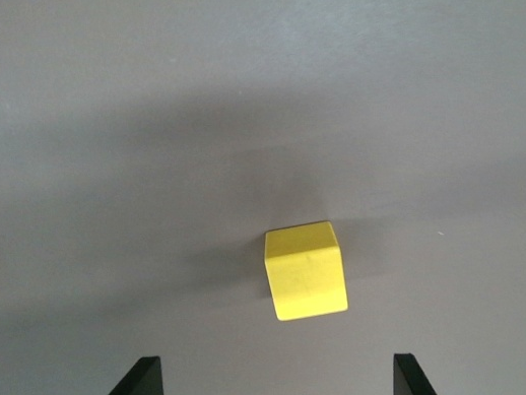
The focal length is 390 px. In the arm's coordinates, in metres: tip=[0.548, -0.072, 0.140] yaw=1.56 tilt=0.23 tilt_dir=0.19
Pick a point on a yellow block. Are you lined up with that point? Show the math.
Yellow block: pixel (303, 253)
Spot straight below the gripper: (278, 258)
Error right in the image ≈ 0.016 m
Error up in the image ≈ 0.003 m
Image right, in the arm's axes = (cos(yaw), sin(yaw)) = (cos(1.56), sin(1.56)) = (0.011, 1.000)
Image up, in the arm's axes = (-sin(yaw), cos(yaw)) = (-1.000, 0.011)
Move = error right × image right + error up × image up = 0.016 × (0.011, 1.000) + 0.003 × (-1.000, 0.011) = (-0.003, 0.016) m
New position = tip + move = (0.548, -0.072) + (-0.003, 0.016) = (0.545, -0.056) m
Length of the move = √((-0.003)² + 0.016²) = 0.016 m
Lined up (within 0.02 m)? 0.016 < 0.02, so yes
